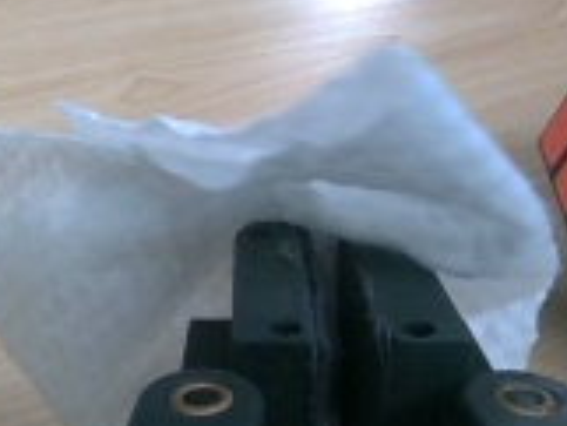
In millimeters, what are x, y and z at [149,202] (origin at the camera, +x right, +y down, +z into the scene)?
(-18, -1, 102)

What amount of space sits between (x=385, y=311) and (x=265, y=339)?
1.3 centimetres

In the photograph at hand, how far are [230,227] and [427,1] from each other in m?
0.240

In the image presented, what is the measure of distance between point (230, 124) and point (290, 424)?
0.165 m

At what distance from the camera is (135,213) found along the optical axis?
0.103 metres

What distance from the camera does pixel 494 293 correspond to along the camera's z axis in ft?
0.318

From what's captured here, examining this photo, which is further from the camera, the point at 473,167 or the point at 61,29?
the point at 61,29

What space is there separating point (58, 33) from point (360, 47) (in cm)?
10.6

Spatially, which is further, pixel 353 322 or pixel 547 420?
pixel 353 322

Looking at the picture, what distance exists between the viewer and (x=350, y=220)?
0.095 m

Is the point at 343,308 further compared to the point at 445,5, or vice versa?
the point at 445,5

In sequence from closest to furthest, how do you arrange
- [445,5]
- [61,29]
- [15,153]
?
[15,153], [61,29], [445,5]

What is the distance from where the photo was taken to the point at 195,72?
0.248m

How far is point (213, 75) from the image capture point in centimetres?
24.9

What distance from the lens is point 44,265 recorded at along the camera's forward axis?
10.6cm

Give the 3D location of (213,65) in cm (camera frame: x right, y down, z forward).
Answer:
(-2.3, -4.8, 25.3)

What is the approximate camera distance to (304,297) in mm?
84

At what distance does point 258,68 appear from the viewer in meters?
0.257

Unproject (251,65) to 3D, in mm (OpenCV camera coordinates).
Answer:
(-11, -49, 257)

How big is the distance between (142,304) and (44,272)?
0.048ft

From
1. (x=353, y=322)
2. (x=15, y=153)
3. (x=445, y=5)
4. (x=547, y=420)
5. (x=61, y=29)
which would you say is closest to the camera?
(x=547, y=420)

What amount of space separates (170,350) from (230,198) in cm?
2.5

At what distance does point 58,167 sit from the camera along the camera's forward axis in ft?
0.349
